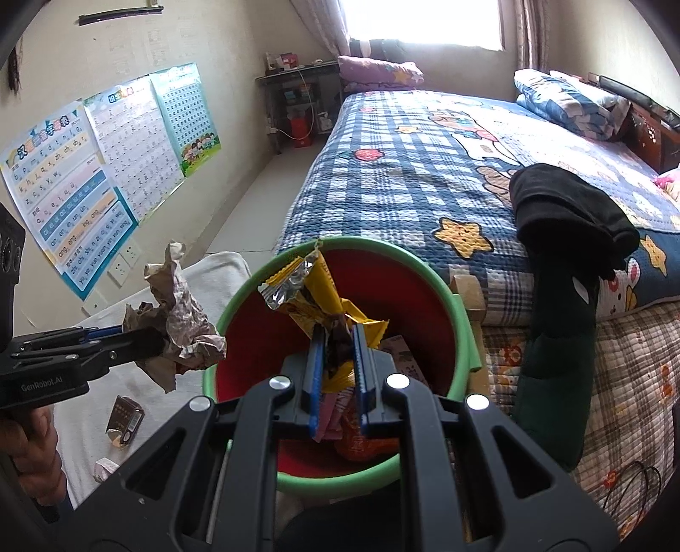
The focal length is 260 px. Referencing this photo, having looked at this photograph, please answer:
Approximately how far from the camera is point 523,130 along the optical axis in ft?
2.63

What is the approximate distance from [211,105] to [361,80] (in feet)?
3.46

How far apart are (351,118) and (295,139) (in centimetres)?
133.0

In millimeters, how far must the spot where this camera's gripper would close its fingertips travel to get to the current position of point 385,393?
57

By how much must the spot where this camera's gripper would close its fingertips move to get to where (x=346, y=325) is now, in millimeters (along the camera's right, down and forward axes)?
(2, -10, -13)

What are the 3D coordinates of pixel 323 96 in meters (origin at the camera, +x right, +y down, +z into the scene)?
(-0.134, -1.520, 1.970)

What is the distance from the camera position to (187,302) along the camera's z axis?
12.8 centimetres

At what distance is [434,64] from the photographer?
166.7cm

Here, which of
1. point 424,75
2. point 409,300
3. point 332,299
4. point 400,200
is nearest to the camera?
point 332,299

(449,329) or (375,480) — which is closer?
(375,480)

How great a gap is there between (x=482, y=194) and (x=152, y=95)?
4.252 ft

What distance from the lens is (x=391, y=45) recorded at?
1599 millimetres

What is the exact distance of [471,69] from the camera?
5.305 feet

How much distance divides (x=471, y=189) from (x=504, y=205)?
0.08 m

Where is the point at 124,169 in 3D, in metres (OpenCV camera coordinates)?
(-0.823, -0.374, 0.700)

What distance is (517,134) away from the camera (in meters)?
0.76

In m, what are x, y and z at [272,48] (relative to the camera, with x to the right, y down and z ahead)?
(-0.599, -1.981, 1.695)

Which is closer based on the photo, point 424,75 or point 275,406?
point 275,406

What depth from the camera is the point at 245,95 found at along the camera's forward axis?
153.8 cm

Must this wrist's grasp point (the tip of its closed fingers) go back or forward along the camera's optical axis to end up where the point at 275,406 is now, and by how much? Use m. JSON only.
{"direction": "back", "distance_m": 0.060}

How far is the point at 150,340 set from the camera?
125mm

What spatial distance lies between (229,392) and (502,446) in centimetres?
24.4

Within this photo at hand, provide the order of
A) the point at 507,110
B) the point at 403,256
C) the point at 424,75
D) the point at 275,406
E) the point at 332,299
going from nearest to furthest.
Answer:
the point at 275,406 < the point at 332,299 < the point at 403,256 < the point at 507,110 < the point at 424,75

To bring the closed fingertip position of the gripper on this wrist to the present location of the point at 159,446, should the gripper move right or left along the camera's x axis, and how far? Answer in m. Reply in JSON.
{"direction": "left", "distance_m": 0.048}

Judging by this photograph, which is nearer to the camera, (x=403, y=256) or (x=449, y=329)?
(x=449, y=329)

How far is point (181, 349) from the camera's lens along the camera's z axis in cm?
12.2

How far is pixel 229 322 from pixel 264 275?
0.216 feet
